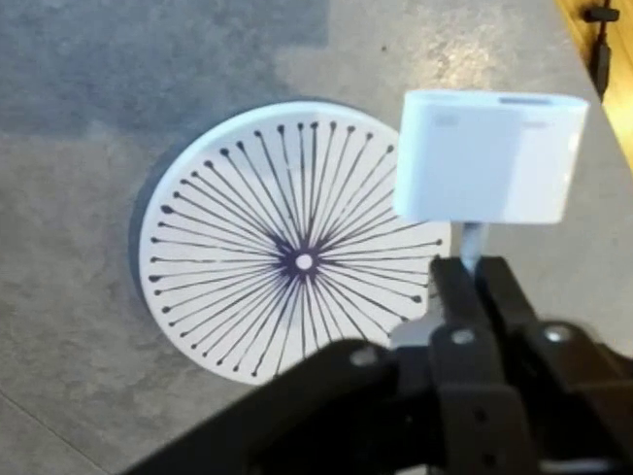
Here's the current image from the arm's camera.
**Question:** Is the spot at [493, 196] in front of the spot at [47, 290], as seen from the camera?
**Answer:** yes

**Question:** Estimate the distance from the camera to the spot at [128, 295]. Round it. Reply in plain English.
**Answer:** Roughly 24 centimeters from the viewpoint.

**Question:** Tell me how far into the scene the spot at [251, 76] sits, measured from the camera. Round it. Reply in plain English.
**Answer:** Its depth is about 21 centimeters.

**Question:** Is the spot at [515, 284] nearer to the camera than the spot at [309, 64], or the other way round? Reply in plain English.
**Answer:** The nearer one is the spot at [515, 284].

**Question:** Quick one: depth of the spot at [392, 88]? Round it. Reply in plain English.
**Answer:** Roughly 22 centimeters from the viewpoint.

